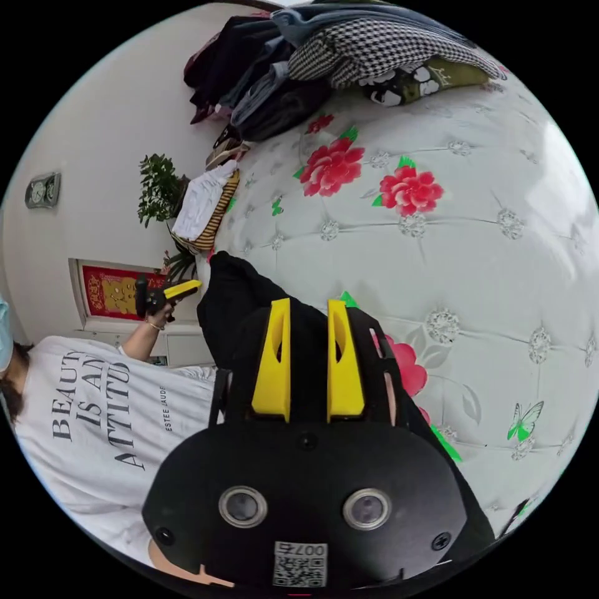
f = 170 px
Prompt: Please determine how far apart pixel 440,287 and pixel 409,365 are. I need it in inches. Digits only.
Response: 2.9

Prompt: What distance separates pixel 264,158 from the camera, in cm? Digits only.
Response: 37.0

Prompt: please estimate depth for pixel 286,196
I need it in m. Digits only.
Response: 0.282

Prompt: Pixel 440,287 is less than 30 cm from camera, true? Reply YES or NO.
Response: YES.

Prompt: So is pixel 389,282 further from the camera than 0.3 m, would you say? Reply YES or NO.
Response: NO.

